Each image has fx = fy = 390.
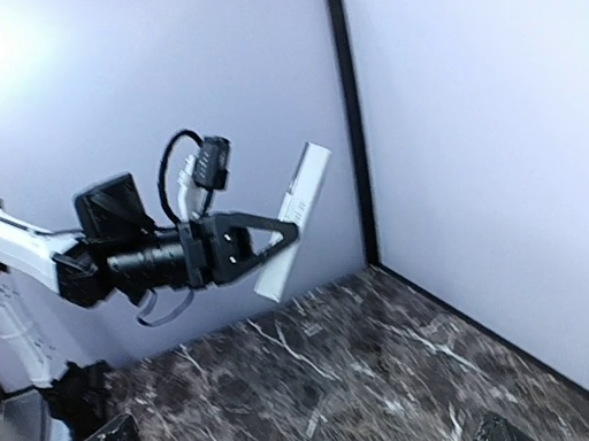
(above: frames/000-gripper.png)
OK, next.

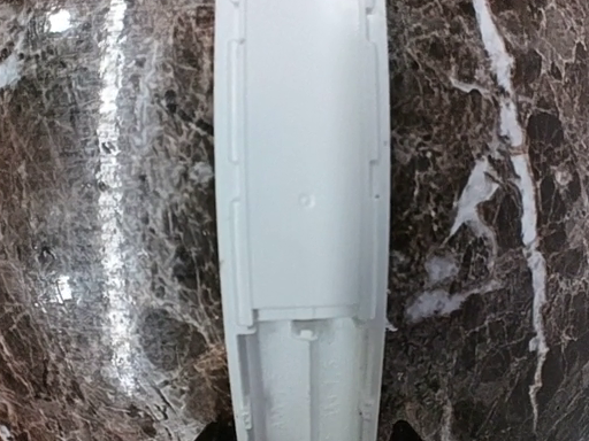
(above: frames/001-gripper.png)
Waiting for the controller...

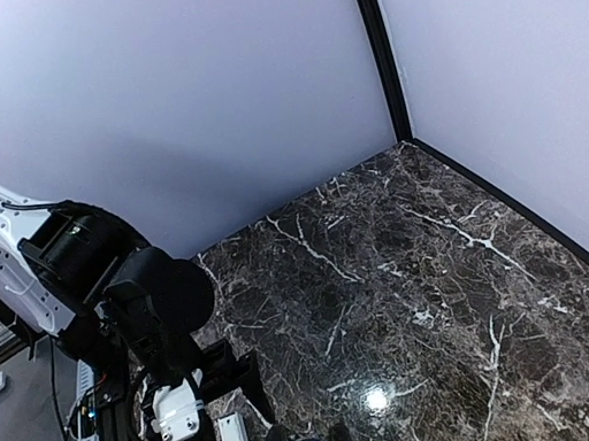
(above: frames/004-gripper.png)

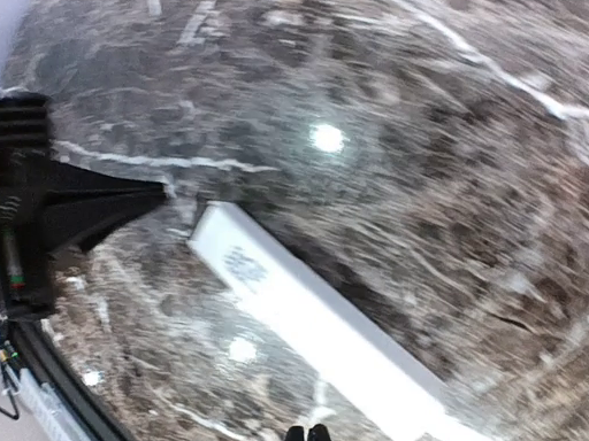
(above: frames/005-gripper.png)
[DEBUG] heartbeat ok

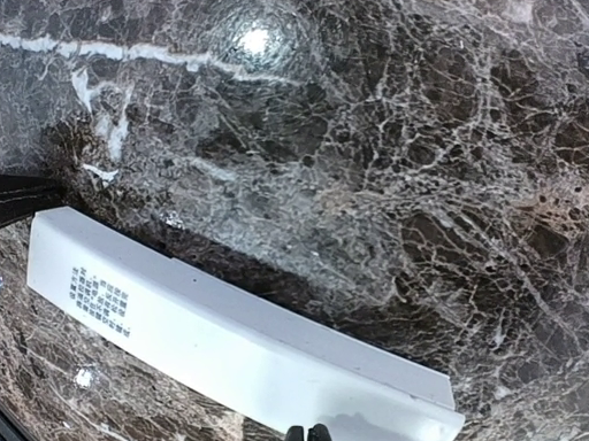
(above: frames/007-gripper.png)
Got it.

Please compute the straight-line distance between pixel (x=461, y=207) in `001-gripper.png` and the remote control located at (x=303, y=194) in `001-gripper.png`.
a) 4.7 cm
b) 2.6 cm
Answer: a
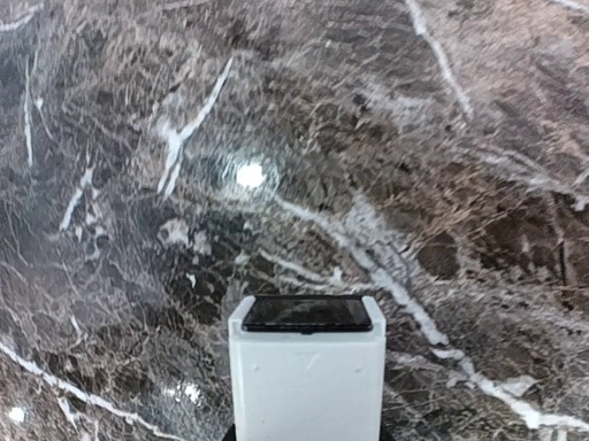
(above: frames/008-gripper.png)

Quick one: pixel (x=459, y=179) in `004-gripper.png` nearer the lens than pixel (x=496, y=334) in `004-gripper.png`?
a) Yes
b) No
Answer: b
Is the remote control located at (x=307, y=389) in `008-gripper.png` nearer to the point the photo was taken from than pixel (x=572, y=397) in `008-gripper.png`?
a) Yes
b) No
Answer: a
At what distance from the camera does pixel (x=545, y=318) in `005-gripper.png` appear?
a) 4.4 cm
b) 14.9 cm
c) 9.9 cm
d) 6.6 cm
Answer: b
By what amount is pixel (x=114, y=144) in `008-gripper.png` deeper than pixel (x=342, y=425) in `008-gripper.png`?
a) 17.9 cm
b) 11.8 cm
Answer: b
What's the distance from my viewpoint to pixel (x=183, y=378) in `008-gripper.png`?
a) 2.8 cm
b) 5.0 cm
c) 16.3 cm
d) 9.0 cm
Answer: c
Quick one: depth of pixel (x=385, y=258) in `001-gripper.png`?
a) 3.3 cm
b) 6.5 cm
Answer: b
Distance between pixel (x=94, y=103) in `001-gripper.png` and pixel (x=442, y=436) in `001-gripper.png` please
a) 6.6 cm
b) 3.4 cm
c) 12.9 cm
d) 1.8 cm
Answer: c
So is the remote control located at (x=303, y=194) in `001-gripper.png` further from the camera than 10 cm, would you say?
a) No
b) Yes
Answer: a
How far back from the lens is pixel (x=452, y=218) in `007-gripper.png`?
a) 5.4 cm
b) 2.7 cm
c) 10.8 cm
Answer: c
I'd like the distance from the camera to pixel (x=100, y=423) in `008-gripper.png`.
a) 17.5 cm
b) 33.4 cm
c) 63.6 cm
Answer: a
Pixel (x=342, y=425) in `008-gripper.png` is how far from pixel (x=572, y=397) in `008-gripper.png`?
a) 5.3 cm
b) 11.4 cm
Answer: b
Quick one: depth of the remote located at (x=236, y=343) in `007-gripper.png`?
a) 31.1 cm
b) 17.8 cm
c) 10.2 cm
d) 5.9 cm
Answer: c
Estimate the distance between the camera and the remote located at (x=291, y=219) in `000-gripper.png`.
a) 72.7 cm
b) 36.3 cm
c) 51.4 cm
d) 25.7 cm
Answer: b
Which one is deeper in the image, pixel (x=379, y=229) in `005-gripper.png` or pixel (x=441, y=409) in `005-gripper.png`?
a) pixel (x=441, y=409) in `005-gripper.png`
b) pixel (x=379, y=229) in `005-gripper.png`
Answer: b
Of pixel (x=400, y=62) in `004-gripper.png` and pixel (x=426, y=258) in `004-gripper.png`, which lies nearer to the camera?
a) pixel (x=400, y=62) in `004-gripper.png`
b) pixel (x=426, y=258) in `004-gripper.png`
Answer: b
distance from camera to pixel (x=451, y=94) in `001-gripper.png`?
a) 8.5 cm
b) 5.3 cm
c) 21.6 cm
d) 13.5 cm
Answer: a
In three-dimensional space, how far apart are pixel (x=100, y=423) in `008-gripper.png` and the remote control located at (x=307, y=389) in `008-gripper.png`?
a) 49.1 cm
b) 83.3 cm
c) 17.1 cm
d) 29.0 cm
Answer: c
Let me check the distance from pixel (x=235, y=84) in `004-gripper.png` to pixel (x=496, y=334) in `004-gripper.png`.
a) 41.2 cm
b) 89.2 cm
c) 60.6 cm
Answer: c
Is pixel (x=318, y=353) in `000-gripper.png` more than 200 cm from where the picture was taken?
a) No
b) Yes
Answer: a
